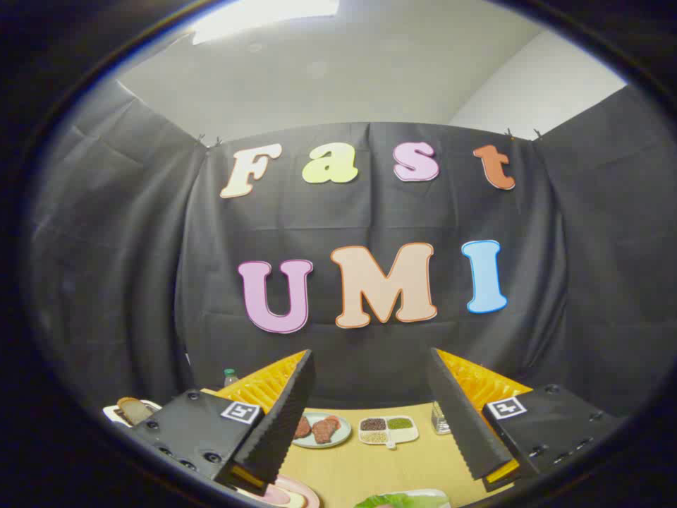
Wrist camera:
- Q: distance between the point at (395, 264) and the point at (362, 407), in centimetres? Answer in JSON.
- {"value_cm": 58.3}
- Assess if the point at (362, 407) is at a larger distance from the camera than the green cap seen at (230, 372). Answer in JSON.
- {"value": true}
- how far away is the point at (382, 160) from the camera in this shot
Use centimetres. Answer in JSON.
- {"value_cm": 79.3}
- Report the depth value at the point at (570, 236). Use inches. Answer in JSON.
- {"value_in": 22.0}
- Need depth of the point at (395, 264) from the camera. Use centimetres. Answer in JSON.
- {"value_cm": 70.2}
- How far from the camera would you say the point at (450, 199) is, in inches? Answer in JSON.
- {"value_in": 28.5}
